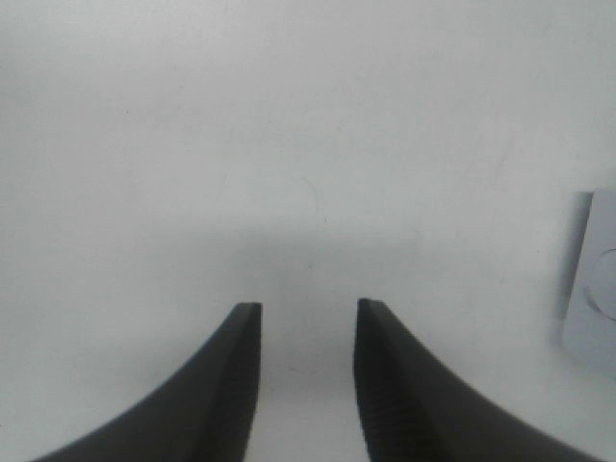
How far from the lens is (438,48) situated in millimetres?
248

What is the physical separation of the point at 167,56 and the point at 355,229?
0.126 metres

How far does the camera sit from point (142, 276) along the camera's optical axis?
24.2 centimetres

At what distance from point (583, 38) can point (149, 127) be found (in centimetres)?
23.2

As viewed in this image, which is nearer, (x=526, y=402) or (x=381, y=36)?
(x=381, y=36)

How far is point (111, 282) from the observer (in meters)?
0.239

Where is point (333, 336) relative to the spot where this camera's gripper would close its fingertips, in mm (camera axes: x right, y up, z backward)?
(14, -37, -146)

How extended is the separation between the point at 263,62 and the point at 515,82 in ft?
0.442

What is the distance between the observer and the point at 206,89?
0.231 metres

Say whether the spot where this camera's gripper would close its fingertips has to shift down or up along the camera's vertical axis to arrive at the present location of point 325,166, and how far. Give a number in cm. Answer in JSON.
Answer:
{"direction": "up", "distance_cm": 5.5}

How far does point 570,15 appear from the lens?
257mm

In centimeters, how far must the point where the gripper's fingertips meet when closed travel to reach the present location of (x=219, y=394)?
4.6

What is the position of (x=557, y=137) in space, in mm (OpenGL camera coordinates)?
(138, 42, -269)

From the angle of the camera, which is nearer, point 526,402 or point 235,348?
point 235,348

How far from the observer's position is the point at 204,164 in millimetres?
237

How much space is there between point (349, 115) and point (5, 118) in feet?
0.524

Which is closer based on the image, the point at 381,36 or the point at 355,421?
the point at 381,36

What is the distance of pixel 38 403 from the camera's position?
0.797 feet

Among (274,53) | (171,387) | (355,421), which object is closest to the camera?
(171,387)

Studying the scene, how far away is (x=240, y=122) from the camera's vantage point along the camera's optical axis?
0.777ft

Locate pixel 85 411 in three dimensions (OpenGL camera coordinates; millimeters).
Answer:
(-114, -102, -248)

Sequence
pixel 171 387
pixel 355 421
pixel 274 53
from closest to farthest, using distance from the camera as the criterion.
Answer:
pixel 171 387 < pixel 274 53 < pixel 355 421

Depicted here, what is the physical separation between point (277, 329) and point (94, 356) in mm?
93

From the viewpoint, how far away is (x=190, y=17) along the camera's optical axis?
0.736 ft

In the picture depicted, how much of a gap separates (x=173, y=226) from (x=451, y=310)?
16.1 centimetres

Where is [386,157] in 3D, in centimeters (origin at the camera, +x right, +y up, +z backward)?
(4.1, 2.9, -25.4)

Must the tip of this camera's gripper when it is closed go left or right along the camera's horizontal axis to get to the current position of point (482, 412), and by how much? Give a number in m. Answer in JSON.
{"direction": "right", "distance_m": 0.026}
